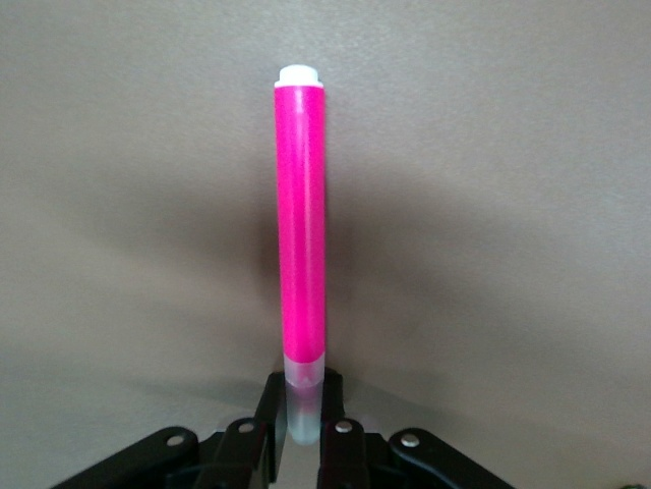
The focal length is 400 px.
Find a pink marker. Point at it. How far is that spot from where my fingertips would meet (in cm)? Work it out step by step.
Where the fingertips would meet: at (303, 398), depth: about 16.4 cm
Pink marker: at (299, 89), depth: about 11.1 cm
Forward = object depth - fingertip depth = 11.1 - 16.4 = -5.3 cm
Right of the fingertips: about 0.2 cm
Down from the fingertips: about -10.7 cm
Distance = sqrt(forward^2 + right^2 + down^2) = sqrt((-5.3)^2 + 0.2^2 + (-10.7)^2) = 11.9 cm
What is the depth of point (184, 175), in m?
0.131
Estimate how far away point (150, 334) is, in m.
0.149
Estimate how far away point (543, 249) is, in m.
0.138
